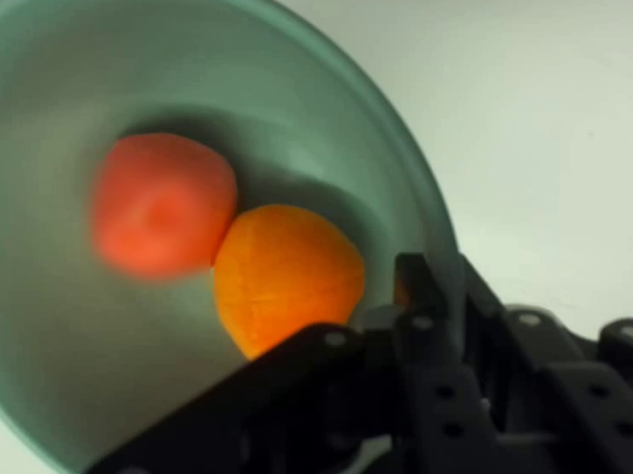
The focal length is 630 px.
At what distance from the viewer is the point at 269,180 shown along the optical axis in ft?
0.720

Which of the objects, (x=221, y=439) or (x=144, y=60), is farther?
(x=144, y=60)

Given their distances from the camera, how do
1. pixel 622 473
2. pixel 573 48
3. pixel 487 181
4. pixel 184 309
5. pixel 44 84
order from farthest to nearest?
1. pixel 487 181
2. pixel 573 48
3. pixel 184 309
4. pixel 44 84
5. pixel 622 473

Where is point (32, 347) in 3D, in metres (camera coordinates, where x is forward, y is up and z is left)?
(0.212, -0.037, 0.095)

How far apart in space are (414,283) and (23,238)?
0.451 feet

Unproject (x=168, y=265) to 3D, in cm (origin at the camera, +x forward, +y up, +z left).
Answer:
(21.3, -0.9, 5.0)

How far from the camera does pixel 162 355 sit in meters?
0.238

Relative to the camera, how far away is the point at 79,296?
0.227 m

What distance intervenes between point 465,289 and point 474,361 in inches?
0.65

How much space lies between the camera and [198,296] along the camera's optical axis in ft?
0.802

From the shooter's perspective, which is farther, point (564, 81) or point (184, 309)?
point (564, 81)

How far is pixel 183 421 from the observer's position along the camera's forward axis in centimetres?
9.8

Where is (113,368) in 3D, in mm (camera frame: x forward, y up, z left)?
(228, -47, 73)

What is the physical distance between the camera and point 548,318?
129 mm

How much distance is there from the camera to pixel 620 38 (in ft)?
1.018

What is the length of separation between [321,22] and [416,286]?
223mm

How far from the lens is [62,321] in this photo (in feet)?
0.727

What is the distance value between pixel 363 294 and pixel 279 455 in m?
0.110

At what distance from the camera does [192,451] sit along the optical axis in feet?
0.302

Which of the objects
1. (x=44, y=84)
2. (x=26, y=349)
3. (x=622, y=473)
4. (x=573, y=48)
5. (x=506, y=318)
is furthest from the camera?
(x=573, y=48)

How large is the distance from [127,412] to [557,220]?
0.838 feet

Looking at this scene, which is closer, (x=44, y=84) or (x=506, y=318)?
(x=506, y=318)
